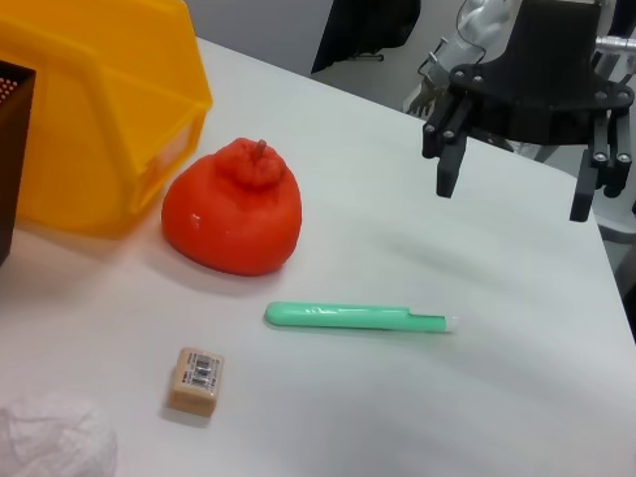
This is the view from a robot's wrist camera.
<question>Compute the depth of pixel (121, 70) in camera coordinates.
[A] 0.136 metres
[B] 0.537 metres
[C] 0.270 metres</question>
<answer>[B] 0.537 metres</answer>
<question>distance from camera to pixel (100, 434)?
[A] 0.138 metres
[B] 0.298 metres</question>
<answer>[B] 0.298 metres</answer>
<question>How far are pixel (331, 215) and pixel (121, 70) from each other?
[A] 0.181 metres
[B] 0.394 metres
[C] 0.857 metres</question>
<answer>[A] 0.181 metres</answer>
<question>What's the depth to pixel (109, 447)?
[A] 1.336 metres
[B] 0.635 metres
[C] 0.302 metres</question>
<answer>[C] 0.302 metres</answer>
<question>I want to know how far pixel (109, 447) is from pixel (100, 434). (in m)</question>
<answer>0.007 metres</answer>
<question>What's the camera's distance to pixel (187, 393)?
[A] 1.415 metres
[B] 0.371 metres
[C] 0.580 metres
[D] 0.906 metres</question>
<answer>[B] 0.371 metres</answer>
